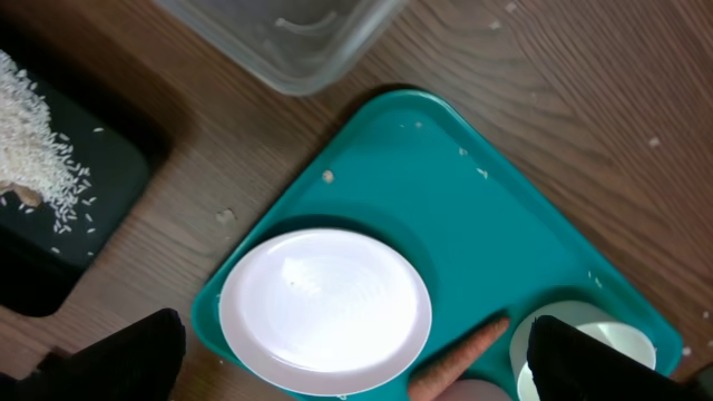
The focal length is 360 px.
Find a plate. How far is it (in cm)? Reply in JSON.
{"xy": [325, 305], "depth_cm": 33.1}
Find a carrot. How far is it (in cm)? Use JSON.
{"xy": [431, 380], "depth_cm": 34.9}
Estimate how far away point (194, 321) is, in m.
0.33
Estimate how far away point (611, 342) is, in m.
0.30
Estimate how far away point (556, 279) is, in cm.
33.2
